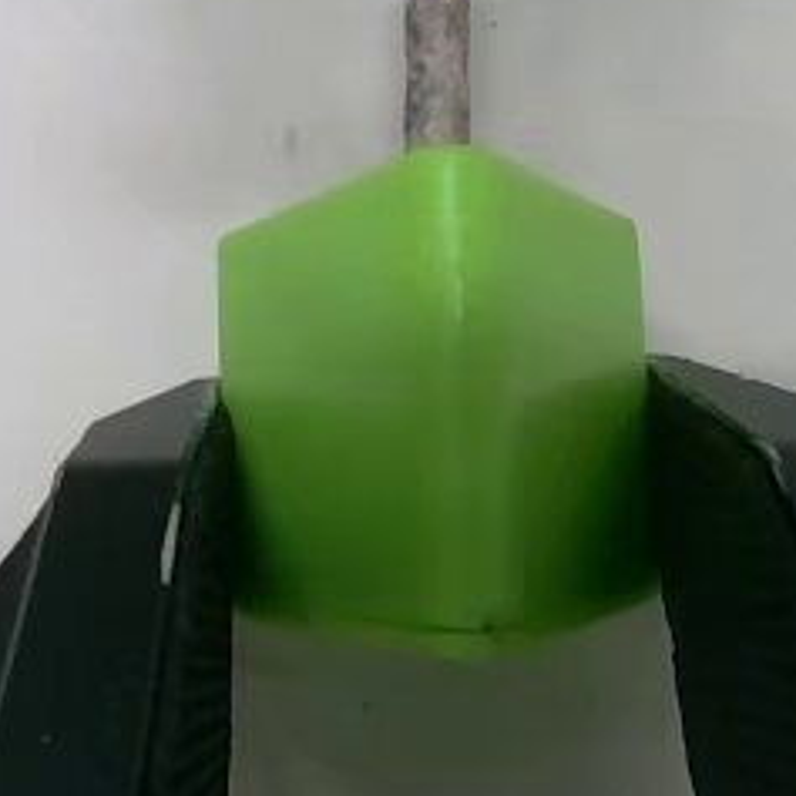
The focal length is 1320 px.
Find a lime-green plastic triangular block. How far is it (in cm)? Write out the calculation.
Location: (431, 401)
Endpoints: (430, 149), (437, 649)
Size in pixels = √((437 - 430)² + (649 - 149)²) = 500 px
True size ≈ 3.0 cm
Distance from the camera = focal length × true size / size in pixels = 1320 × 3.0 / 500 = 7.9 cm
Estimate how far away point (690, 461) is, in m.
0.08
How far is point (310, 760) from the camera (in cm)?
9.4
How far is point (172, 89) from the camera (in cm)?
10.9
